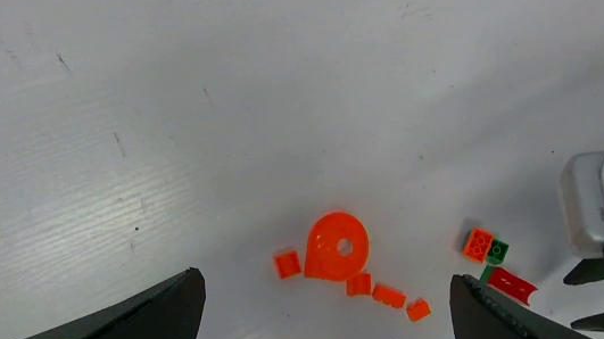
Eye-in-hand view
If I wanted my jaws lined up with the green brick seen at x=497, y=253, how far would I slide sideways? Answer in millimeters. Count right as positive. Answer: 126
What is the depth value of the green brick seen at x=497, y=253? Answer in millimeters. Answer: 351
